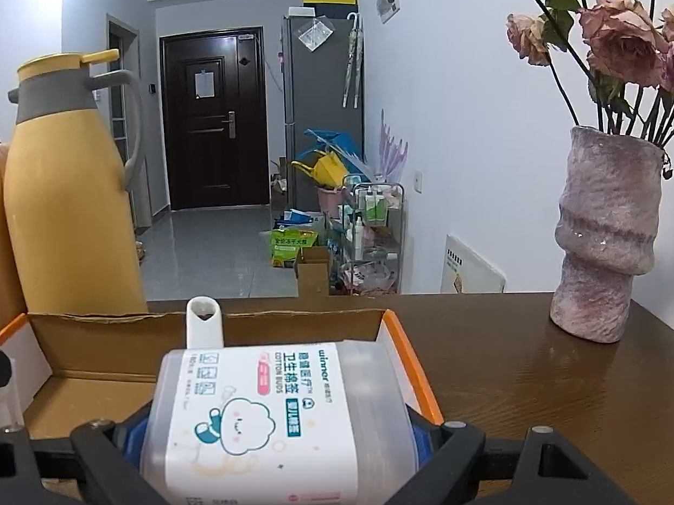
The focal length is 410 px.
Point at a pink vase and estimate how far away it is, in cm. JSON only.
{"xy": [610, 200], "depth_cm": 30.1}
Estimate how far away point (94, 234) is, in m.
0.363
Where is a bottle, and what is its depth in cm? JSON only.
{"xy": [64, 193], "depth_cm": 33.3}
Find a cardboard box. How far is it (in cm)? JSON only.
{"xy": [315, 260], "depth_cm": 215.8}
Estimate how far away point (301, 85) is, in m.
2.519
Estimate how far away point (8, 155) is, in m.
0.332
